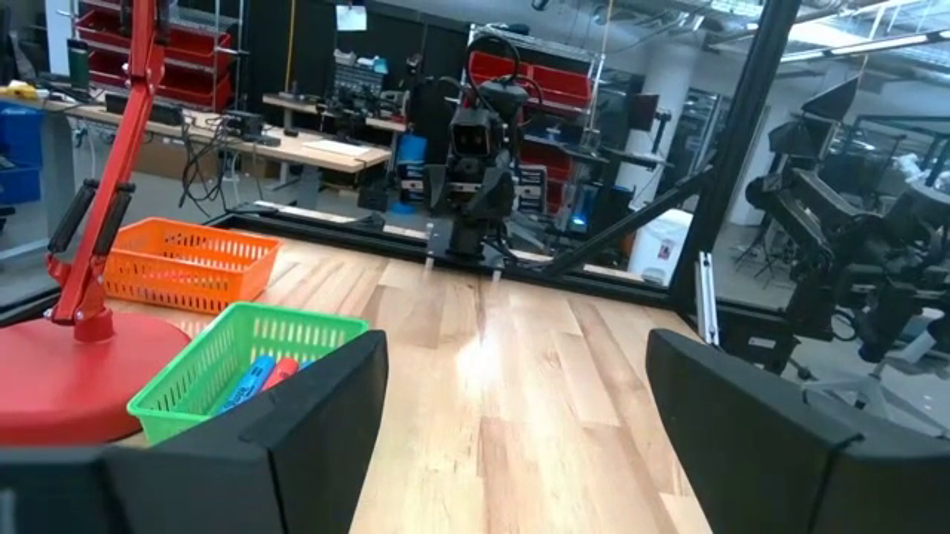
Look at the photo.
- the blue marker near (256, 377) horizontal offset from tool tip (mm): left 184
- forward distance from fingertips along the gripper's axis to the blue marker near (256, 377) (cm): 22.4
